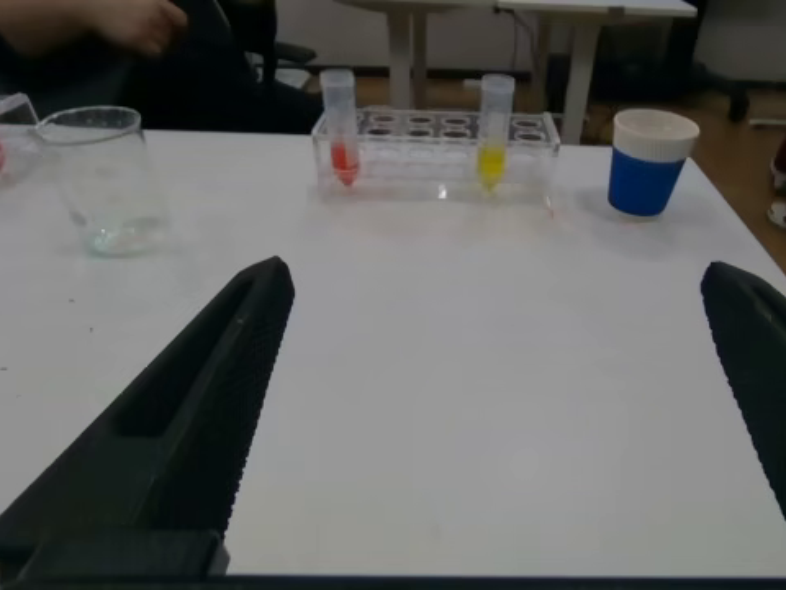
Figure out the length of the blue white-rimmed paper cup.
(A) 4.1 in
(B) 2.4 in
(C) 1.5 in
A
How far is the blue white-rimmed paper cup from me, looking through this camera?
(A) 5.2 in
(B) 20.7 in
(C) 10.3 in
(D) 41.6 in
B
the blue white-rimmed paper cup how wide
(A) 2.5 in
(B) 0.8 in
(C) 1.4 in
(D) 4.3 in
A
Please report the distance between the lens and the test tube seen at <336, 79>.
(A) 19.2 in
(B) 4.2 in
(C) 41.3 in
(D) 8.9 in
A
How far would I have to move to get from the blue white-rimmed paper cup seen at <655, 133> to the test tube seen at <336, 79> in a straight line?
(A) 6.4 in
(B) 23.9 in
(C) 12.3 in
C
